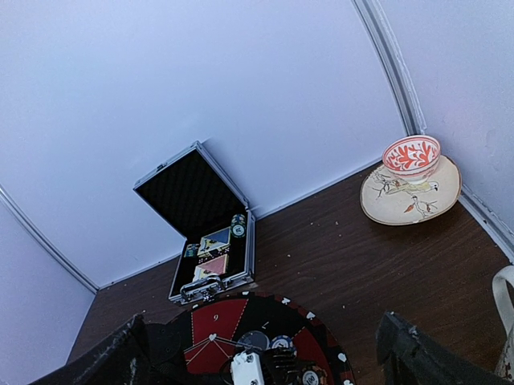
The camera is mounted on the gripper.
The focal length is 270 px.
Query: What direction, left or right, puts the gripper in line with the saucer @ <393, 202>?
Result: Right
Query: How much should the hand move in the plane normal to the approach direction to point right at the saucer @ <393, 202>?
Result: 24.0 cm right; 11.7 cm down
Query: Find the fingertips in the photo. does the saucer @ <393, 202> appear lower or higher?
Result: Higher
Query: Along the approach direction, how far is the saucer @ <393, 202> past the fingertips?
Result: 34.9 cm
